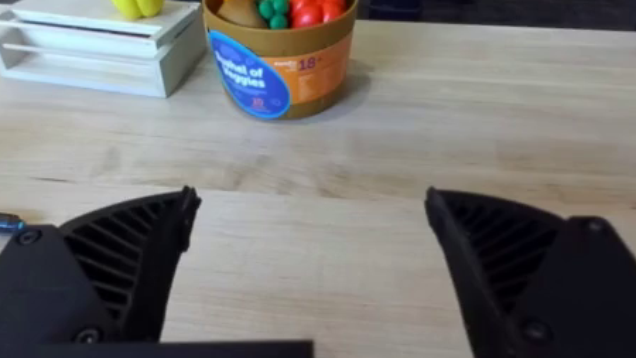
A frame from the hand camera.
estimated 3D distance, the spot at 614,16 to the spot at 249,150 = 247.4 cm
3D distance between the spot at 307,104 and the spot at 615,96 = 31.4 cm
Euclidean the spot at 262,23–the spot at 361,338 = 26.3 cm
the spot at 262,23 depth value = 42.9 cm
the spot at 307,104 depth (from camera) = 47.3 cm
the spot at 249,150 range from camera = 44.8 cm
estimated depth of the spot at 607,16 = 234.6 cm
